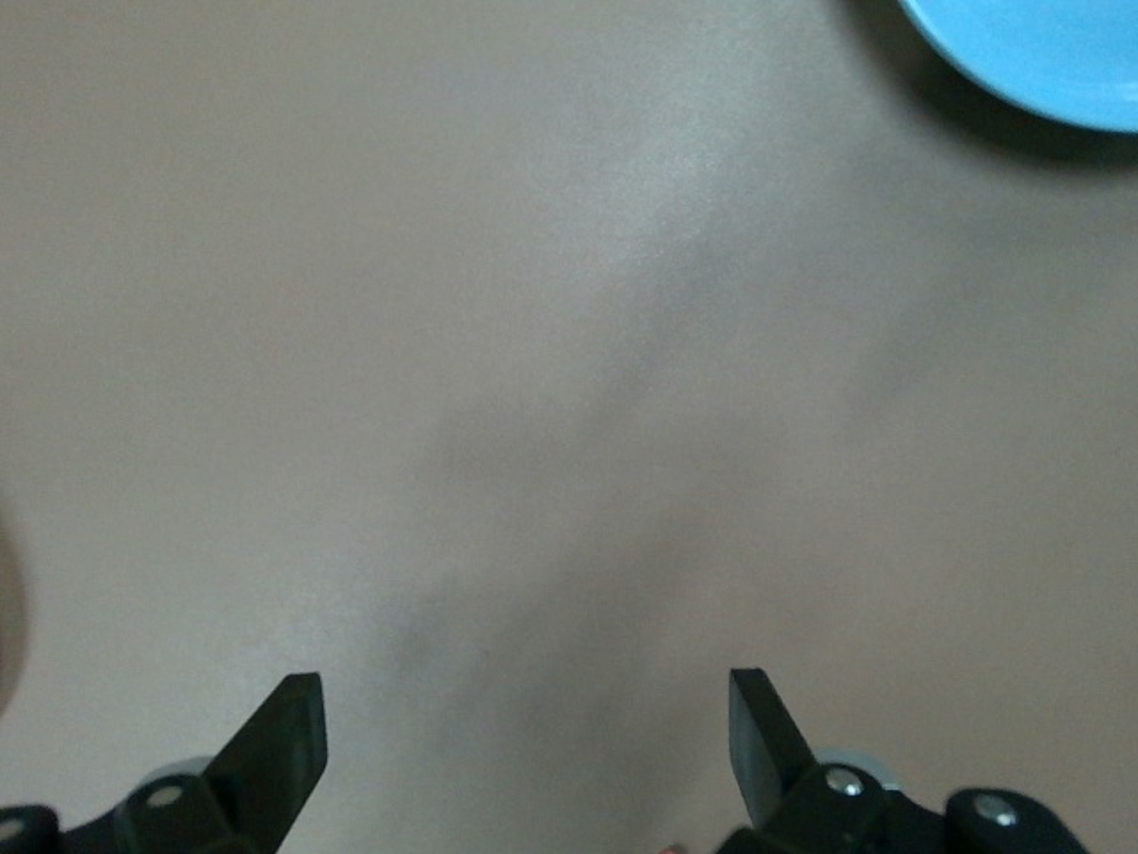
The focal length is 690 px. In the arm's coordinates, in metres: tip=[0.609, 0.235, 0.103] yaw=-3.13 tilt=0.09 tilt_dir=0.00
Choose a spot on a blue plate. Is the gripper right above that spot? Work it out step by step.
Blue plate: at (1060, 57)
Going straight down, the gripper lands at: (568, 550)
Error right in the image ≈ 0.172 m
Error up in the image ≈ 0.175 m
Image right, in the arm's axes = (cos(yaw), sin(yaw)) = (cos(-3.13), sin(-3.13)) = (-1.000, -0.012)
Image up, in the arm's axes = (-sin(yaw), cos(yaw)) = (0.012, -1.000)
Move = error right × image right + error up × image up = 0.172 × (-1.000, -0.012) + 0.175 × (0.012, -1.000) = (-0.170, -0.177) m
Target = tip + move = (0.609, 0.235) + (-0.170, -0.177) = (0.439, 0.058) m
Distance to move = √((-0.170)² + (-0.177)²) = 0.245 m
Lined up (within 0.02 m)? 0.245 ≥ 0.02, so no
